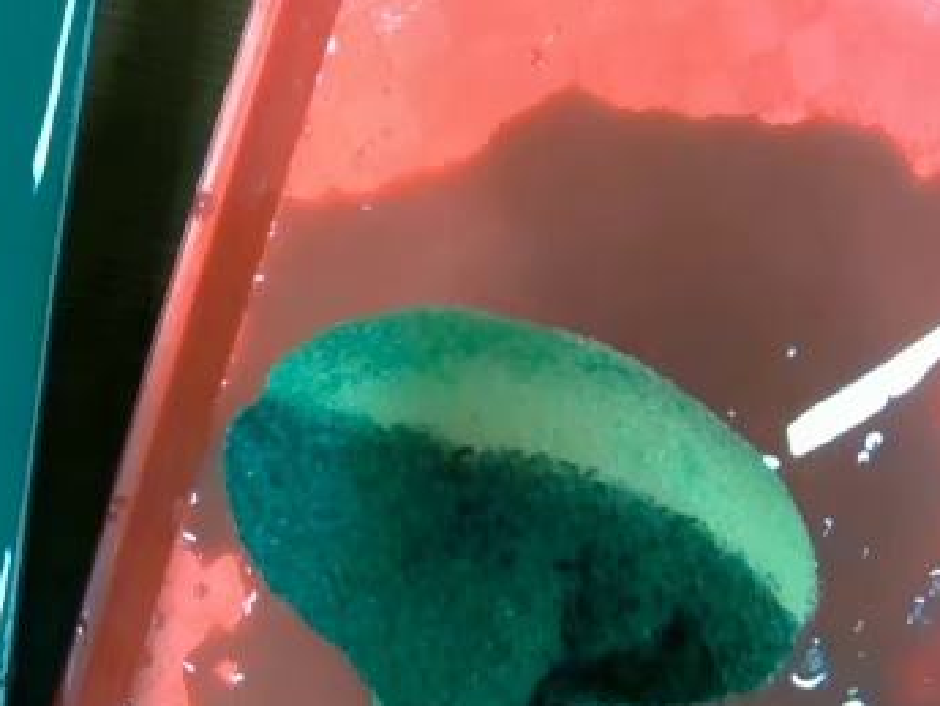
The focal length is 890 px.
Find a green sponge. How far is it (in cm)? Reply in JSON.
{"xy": [527, 532], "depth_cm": 7.7}
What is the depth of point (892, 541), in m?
0.220
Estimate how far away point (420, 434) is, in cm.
7.7
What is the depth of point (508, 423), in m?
0.077
